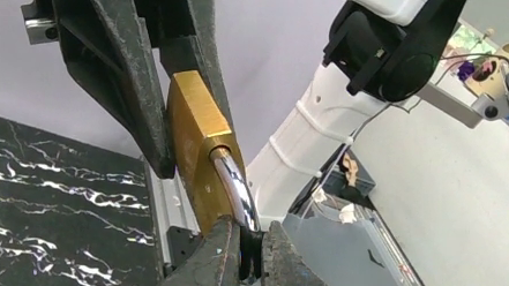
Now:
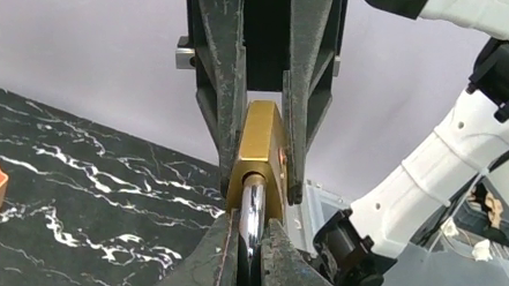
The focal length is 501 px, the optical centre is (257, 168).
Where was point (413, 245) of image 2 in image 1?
[288, 214]
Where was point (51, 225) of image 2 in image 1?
out of view
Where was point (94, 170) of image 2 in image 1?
out of view
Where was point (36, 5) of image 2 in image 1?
out of view
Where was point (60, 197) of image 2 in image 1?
out of view
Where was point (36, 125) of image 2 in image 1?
out of view
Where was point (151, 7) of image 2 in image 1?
out of view
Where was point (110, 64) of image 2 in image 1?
out of view
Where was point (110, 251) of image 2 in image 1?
out of view
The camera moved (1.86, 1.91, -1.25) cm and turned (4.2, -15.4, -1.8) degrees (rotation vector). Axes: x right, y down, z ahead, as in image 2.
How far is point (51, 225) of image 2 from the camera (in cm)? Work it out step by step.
Match in image 1: out of view, so can't triangulate
Estimated depth ~ 56.8 cm
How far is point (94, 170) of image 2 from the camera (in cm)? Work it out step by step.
Match in image 1: out of view, so can't triangulate
Estimated depth ~ 67.3 cm
